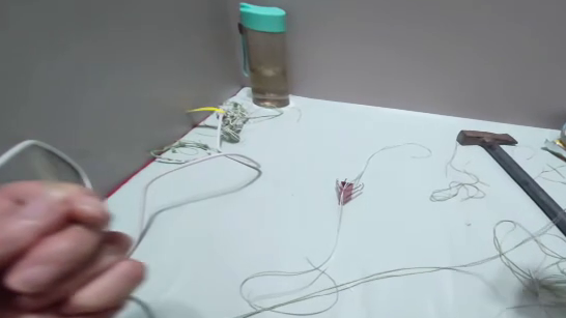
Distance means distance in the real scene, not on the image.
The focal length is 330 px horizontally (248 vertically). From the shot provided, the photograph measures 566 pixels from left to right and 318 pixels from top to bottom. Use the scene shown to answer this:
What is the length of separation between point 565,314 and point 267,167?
1.328ft

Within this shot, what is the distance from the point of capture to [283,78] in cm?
60.5

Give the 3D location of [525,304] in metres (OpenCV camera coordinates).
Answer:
(0.221, 0.180, 0.233)

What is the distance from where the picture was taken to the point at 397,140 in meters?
0.52

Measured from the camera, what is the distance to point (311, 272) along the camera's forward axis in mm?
296

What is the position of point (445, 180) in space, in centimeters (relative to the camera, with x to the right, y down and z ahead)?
(22.0, 3.5, 41.4)

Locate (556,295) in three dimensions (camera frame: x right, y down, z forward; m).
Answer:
(0.263, 0.176, 0.237)

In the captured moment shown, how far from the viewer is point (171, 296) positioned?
0.29 meters

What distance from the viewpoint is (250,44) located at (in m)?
0.60

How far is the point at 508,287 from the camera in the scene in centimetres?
25.1

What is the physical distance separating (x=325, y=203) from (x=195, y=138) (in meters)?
0.23

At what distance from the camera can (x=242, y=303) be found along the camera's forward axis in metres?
0.28

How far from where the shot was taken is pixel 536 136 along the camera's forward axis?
1.696ft

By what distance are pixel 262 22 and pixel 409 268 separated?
0.47 m

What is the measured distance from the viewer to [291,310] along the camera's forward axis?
26.3cm
